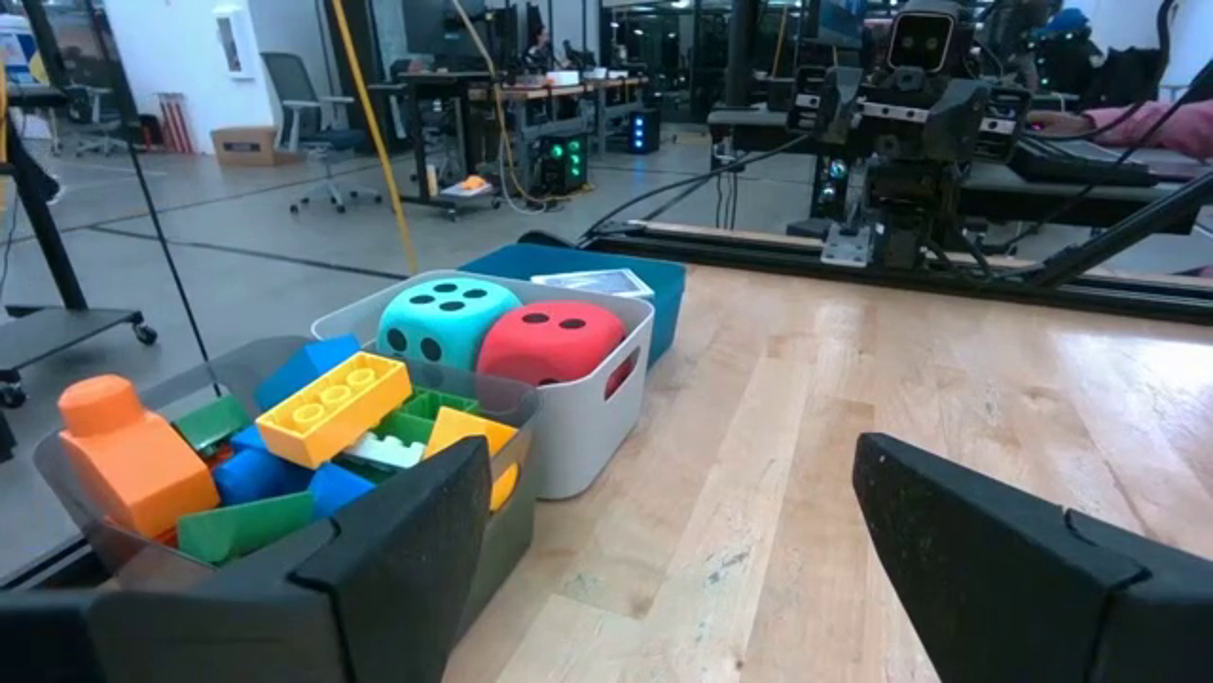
**Question:** In the OpenGL convention, where the camera looks down the negative z axis, which object has the more negative z value, the green brick at <220, 534> or the cyan die at <440, 315>? Format: JSON
**Answer:** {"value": "the cyan die"}

**Question:** If I put my fingers on the right side of the cyan die at <440, 315>, from the camera's view, are they between the cyan die at <440, 315> and the green brick at <220, 534>? Format: JSON
**Answer:** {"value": "no"}

**Question:** If someone denied that the cyan die at <440, 315> is nearer the camera than the green brick at <220, 534>, would they be right or wrong? Format: JSON
**Answer:** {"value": "right"}

**Question:** If the green brick at <220, 534> and the cyan die at <440, 315> swapped places, on which side of the green brick at <220, 534> would the cyan die at <440, 315> then be in the image, right or left? Format: JSON
**Answer:** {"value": "left"}

